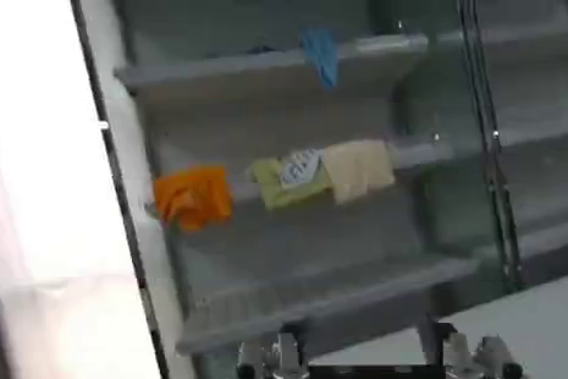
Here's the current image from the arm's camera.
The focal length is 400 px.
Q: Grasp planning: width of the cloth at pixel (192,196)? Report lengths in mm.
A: 183
